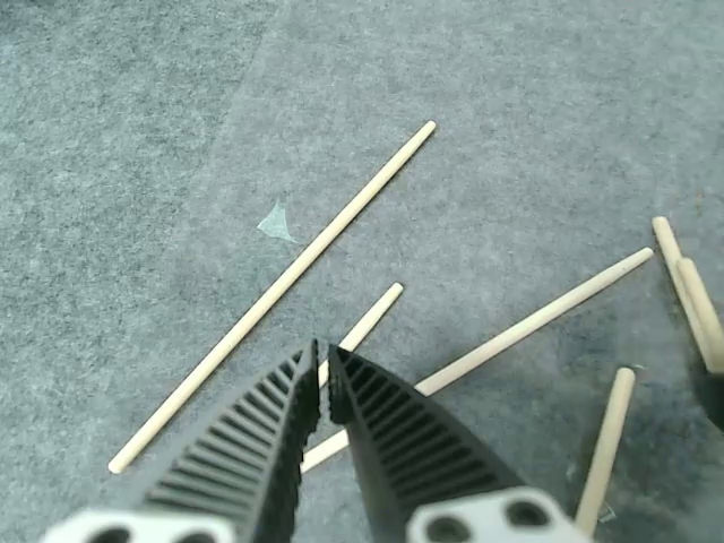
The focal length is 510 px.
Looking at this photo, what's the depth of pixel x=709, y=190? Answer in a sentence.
From the viewpoint of this photo, pixel x=709, y=190 is 0.207 meters away.
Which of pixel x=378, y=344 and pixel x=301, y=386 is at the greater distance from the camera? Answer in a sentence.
Comparing pixel x=301, y=386 and pixel x=378, y=344, the more distant object is pixel x=378, y=344.
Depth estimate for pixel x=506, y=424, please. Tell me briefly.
Judging by eye, pixel x=506, y=424 is 0.181 meters from the camera.
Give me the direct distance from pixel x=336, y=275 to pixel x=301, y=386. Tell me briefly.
The estimated distance from pixel x=301, y=386 to pixel x=336, y=275 is 0.098 meters.
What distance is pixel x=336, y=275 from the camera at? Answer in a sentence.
Relative to the camera, pixel x=336, y=275 sits at a depth of 0.208 meters.
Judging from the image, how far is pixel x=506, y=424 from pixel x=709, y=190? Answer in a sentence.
Pixel x=709, y=190 lies at a distance from pixel x=506, y=424 of about 0.127 meters.
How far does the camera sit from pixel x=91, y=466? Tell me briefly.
The range from the camera to pixel x=91, y=466 is 0.188 meters.
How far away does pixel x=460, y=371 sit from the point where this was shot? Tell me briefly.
In camera coordinates, pixel x=460, y=371 has a depth of 0.188 meters.
